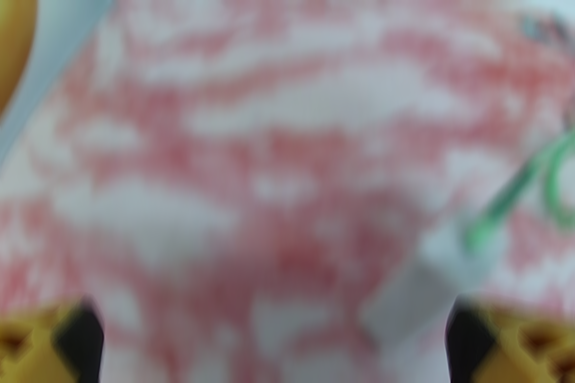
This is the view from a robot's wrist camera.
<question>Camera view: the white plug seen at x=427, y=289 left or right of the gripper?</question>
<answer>right</answer>
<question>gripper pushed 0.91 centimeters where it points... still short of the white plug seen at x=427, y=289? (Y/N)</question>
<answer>Y</answer>
